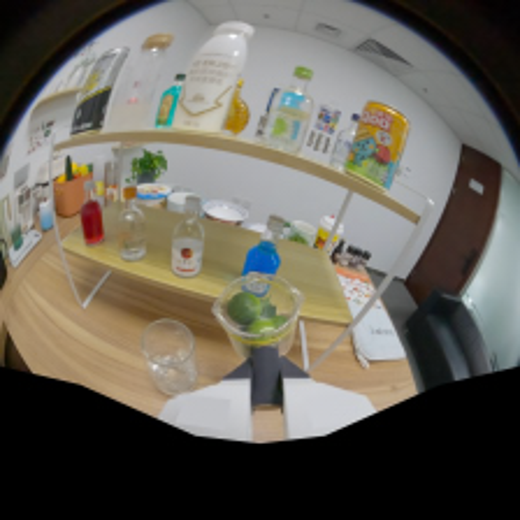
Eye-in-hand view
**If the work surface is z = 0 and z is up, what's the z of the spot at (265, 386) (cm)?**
The spot at (265, 386) is 23.2 centimeters above the work surface.

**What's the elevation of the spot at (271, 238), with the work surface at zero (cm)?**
Measured up from the work surface, the spot at (271, 238) is at 23.6 centimeters.

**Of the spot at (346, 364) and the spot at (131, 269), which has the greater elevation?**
The one that's higher is the spot at (131, 269).

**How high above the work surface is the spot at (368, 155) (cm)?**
Measured up from the work surface, the spot at (368, 155) is at 35.7 centimeters.

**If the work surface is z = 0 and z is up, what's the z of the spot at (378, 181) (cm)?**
Measured up from the work surface, the spot at (378, 181) is at 33.7 centimeters.

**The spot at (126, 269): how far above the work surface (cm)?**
Relative to the work surface, the height of the spot at (126, 269) is 16.0 centimeters.

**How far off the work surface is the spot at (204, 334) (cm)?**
The spot at (204, 334) is 0.0 centimeters above the work surface.

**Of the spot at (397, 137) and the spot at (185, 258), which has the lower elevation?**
Of the spot at (397, 137) and the spot at (185, 258), the spot at (185, 258) is lower.

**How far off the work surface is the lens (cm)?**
The lens's height over the work surface is 33.4 centimeters.

